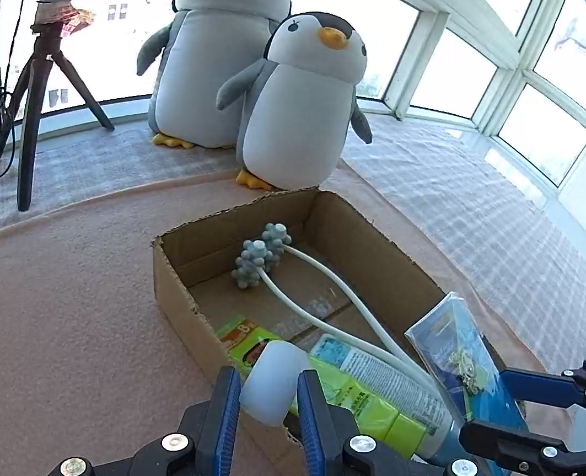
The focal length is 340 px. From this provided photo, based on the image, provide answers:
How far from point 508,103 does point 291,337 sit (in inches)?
59.17

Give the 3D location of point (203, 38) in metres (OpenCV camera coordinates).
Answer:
(-0.099, -0.240, 0.343)

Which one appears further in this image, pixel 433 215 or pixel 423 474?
pixel 433 215

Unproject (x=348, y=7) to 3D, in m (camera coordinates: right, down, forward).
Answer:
(0.120, -0.480, 0.578)

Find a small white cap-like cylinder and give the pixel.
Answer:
(272,385)

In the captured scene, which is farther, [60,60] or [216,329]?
[60,60]

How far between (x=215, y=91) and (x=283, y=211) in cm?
19.4

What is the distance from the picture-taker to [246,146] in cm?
36.2

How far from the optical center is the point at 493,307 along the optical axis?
1.237ft

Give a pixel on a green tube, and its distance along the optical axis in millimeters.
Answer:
[337, 381], 193 millimeters

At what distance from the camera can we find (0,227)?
0.24 meters

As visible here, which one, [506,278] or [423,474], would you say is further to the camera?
[506,278]

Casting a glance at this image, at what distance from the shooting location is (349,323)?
27.8cm

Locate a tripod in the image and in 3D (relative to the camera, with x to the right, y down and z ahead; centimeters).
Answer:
[39, 94], at (-25.0, -16.0, 25.3)

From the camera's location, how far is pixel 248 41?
1.171ft

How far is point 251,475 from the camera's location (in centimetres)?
16.9

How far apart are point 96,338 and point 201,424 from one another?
17.0 centimetres

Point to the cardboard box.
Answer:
(178,277)

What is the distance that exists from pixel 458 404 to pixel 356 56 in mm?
317

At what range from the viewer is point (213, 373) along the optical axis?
0.19 m

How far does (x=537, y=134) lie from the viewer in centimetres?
116.6
